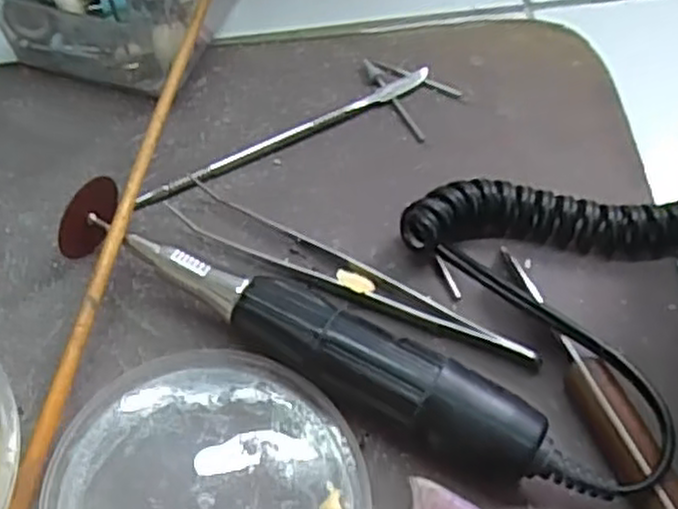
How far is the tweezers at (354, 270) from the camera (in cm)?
27.7
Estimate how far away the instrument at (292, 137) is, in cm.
30.8
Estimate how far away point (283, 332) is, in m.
0.24
